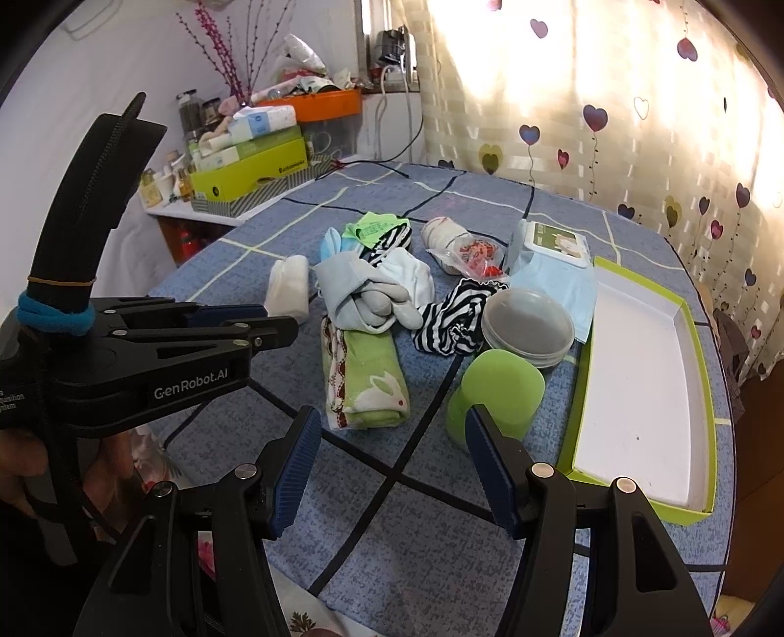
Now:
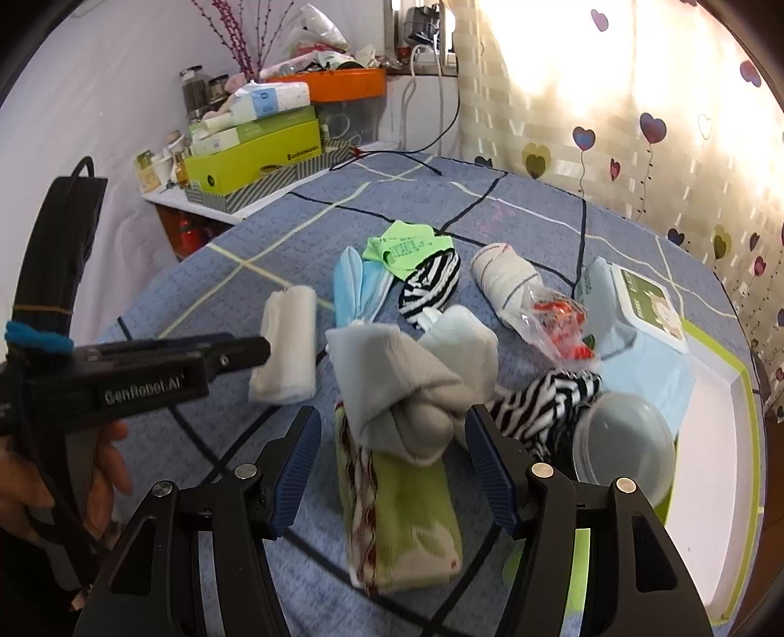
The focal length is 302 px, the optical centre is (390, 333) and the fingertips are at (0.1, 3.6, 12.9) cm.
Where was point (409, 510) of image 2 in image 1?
[369, 367]
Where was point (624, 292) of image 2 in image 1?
[531, 234]
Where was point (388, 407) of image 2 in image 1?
[350, 294]
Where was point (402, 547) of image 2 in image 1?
[362, 387]
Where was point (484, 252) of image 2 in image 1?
[429, 224]
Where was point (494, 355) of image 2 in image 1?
[427, 277]
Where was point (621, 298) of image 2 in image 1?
[526, 237]
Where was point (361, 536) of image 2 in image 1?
[335, 379]
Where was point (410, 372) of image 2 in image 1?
[363, 272]
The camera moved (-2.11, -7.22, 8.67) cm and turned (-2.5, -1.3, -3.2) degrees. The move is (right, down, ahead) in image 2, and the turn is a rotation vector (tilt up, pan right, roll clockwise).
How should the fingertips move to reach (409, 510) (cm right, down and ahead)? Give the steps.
In image 1: (369, 367)
Lens distortion: too large to triangulate
Depth by eye ≈ 12.7 cm
Right of the camera ≈ 0.9 cm
Down from the camera ≈ 8.5 cm
From the fingertips = (right, down, depth) - fingertips = (0.9, 8.5, 12.7) - (0.1, 3.6, 12.9) = (0.8, 4.9, -0.2) cm
Between the fingers? no
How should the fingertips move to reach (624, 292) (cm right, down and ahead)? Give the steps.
In image 1: (531, 234)
Lens distortion: too large to triangulate
Depth by eye ≈ 17.2 cm
Right of the camera ≈ 17.2 cm
Down from the camera ≈ -3.0 cm
From the fingertips = (right, down, depth) - fingertips = (17.2, -3.0, 17.2) - (0.1, 3.6, 12.9) = (17.1, -6.6, 4.3) cm
Between the fingers? no
